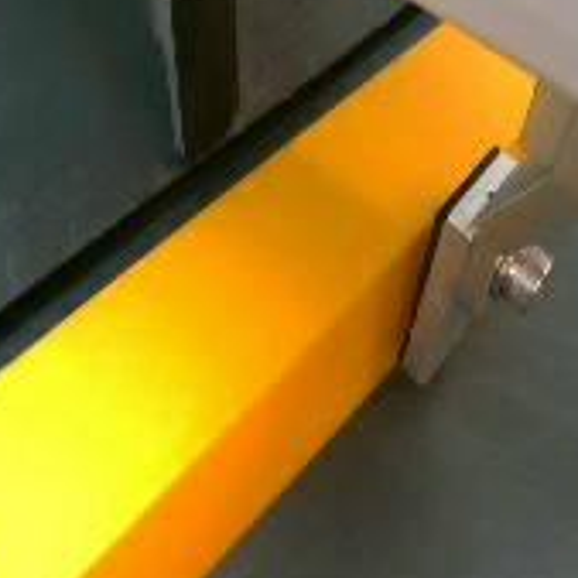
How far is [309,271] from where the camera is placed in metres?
0.111

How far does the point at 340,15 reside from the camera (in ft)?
0.668

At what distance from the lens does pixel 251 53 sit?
184 mm

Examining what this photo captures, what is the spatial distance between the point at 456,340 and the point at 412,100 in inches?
1.85

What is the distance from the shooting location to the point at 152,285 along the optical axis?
0.109 m

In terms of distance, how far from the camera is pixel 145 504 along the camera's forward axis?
8.6 cm

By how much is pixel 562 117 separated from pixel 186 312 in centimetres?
7.1

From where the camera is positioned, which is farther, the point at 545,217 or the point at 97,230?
the point at 97,230

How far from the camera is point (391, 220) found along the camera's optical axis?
0.388 feet

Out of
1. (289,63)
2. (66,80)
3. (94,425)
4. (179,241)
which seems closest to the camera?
(94,425)

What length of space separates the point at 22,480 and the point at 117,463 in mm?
16

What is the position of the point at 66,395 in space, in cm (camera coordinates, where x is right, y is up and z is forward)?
(-4.1, -1.5, 9.6)

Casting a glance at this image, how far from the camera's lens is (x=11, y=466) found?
3.49 inches

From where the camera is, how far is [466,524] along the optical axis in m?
0.121

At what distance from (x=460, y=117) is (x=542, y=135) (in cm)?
4.5

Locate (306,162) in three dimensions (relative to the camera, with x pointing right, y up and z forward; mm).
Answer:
(4, 22, 128)

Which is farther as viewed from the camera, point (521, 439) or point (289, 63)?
point (289, 63)

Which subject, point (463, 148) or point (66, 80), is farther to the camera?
point (66, 80)

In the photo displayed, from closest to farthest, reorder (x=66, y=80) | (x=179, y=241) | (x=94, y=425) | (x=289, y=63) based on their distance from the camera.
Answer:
(x=94, y=425)
(x=179, y=241)
(x=66, y=80)
(x=289, y=63)

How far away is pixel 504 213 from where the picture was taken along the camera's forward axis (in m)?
0.102

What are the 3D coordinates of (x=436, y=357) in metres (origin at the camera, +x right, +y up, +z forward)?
(0.035, -0.013, 0.130)

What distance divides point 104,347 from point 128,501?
0.083ft

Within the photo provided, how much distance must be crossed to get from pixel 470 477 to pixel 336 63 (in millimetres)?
133
